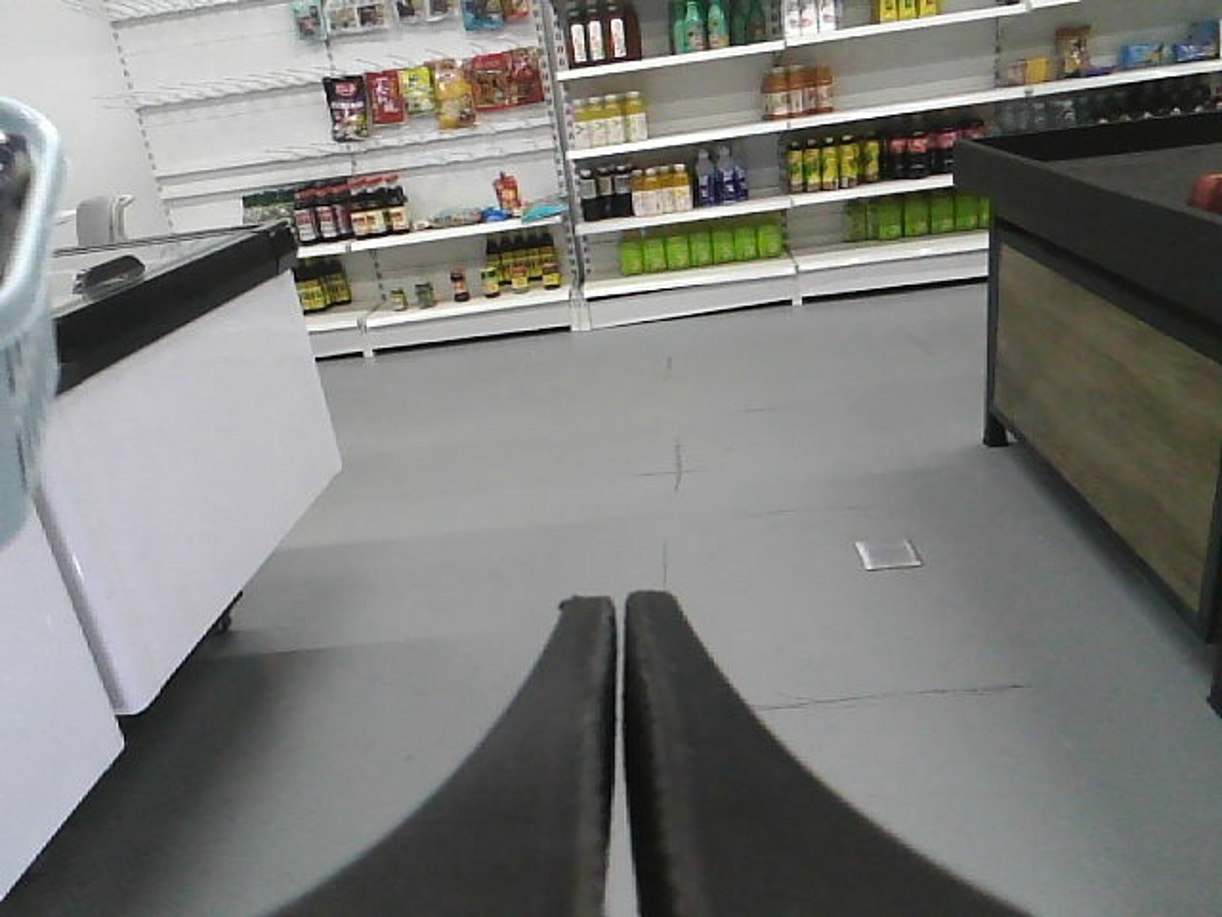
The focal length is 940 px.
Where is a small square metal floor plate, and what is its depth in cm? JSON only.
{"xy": [881, 553], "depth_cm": 199.9}
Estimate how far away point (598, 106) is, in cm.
375.9
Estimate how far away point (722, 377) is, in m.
3.199
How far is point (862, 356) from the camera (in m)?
3.212
